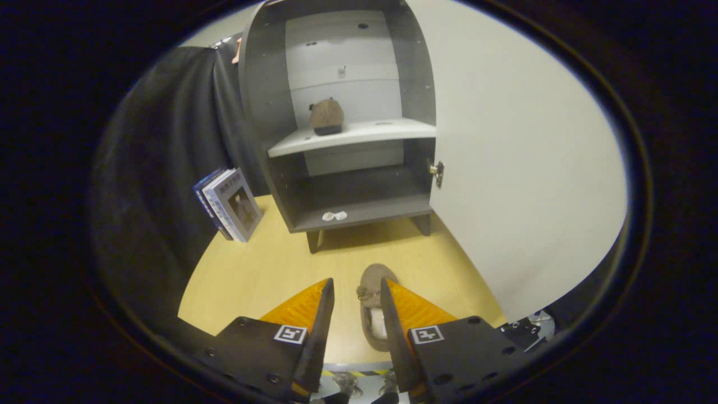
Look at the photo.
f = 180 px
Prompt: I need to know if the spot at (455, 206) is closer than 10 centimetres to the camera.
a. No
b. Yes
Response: a. No

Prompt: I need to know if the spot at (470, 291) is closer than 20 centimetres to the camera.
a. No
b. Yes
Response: a. No

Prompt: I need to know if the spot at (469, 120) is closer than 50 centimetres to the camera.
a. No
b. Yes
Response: b. Yes

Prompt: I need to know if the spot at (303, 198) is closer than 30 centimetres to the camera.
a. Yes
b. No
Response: b. No

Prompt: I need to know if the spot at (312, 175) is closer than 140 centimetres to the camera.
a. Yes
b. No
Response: a. Yes

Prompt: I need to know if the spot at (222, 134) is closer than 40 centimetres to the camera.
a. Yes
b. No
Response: b. No

